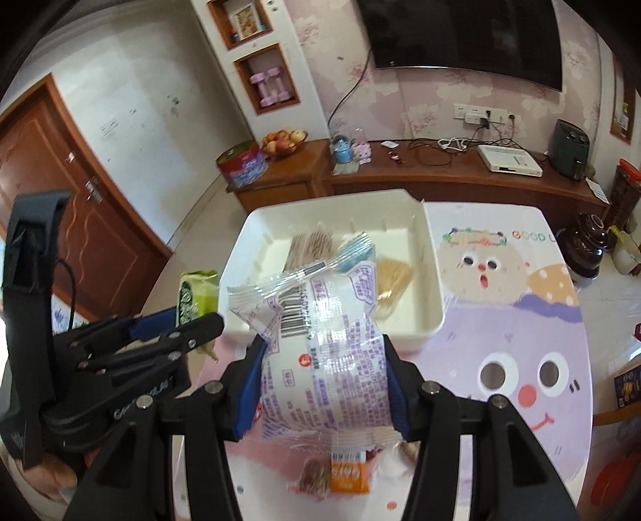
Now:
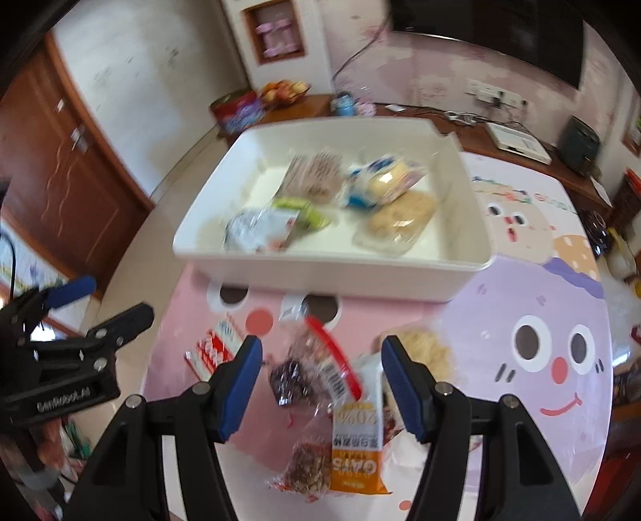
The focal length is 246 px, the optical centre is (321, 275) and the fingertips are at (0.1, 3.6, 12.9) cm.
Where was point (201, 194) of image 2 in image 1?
[222, 276]
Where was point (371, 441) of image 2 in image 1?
[356, 455]
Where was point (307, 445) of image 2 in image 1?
[314, 459]
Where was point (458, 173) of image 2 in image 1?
[427, 239]
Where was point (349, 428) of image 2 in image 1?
[342, 448]
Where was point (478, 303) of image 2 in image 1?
[448, 348]
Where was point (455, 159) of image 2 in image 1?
[425, 226]
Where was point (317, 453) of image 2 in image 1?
[321, 464]
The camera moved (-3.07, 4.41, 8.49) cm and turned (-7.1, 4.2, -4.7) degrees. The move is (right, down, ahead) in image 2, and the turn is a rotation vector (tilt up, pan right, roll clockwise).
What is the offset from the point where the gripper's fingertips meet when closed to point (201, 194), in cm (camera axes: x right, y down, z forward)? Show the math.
Match in image 1: (222, 276)
Lens distortion: too large to triangulate
Depth by eye ~ 26.5 cm
Right of the camera ~ -14.8 cm
Down from the camera ~ -10.1 cm
Offset = (right, down, depth) - fingertips = (-14.8, -10.1, 26.5) - (0.1, 3.6, 12.9) = (-14.9, -13.7, 13.6) cm
Between the fingers? no
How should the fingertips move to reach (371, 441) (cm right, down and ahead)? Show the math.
Match in image 1: (356, 455)
Lens distortion: large, but it has little effect on this depth
Without the rotation = (356, 455) rotated by (7.1, -4.2, 4.7) degrees = (323, 412)
Parallax in x = 323 - 371 = -48 px
Pixels from centre = 323 - 321 = 2 px
Depth = (focal length * move right - pixels from centre * move ahead) / parallax = (246 * (-3.07) - 2 * 8.49) / (-48) = (-755.22 - 16.98) / (-48) = -772.2 / (-48) = 16.1 cm
Right of the camera ~ 4.0 cm
Down from the camera ~ 13.2 cm
Offset = (right, down, depth) - fingertips = (4.0, 13.2, 16.1) - (0.1, 3.6, 12.9) = (3.9, 9.6, 3.2) cm
Between the fingers? no
